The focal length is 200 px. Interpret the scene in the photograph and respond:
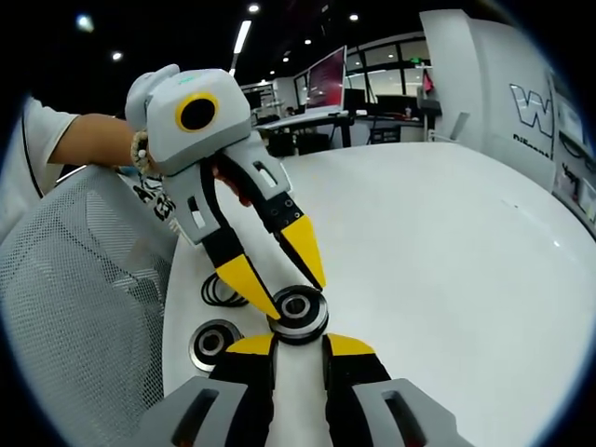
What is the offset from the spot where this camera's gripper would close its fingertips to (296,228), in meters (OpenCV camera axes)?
(-0.007, -0.066, 0.002)

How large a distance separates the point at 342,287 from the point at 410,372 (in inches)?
3.41

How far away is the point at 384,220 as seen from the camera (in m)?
0.22

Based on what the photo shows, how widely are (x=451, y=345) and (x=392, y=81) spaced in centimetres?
360.6

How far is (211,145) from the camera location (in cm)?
11.1

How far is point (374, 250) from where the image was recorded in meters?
0.18

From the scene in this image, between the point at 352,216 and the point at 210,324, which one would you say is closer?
the point at 210,324

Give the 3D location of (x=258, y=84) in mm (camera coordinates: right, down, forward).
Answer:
(-1016, -3609, 3622)

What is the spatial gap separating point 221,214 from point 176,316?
11.0 cm

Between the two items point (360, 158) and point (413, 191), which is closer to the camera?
point (413, 191)

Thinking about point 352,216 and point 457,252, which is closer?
point 457,252

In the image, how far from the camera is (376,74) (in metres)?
2.37

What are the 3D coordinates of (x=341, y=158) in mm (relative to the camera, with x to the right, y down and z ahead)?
(96, -181, 437)

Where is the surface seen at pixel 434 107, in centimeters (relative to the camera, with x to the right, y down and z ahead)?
(140.2, -134.3, 138.8)

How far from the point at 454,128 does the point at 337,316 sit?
7.036 feet

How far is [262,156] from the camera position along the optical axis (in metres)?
0.13

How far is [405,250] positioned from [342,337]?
119 millimetres

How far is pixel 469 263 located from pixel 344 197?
0.19 metres

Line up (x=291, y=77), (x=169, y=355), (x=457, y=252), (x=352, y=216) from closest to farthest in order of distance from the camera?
(x=169, y=355), (x=457, y=252), (x=352, y=216), (x=291, y=77)

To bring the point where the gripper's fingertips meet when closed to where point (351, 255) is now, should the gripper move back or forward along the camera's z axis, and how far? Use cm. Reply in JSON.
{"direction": "forward", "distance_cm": 5.5}

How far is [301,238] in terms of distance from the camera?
4.99 inches

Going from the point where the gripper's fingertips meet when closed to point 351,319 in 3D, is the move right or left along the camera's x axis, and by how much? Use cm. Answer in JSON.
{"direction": "right", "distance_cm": 3.2}

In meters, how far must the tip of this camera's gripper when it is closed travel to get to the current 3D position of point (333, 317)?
0.02

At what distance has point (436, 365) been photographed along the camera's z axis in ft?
0.28

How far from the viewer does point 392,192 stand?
0.882 ft

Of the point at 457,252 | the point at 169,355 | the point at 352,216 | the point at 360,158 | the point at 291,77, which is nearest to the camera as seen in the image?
the point at 169,355

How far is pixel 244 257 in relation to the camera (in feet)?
0.38
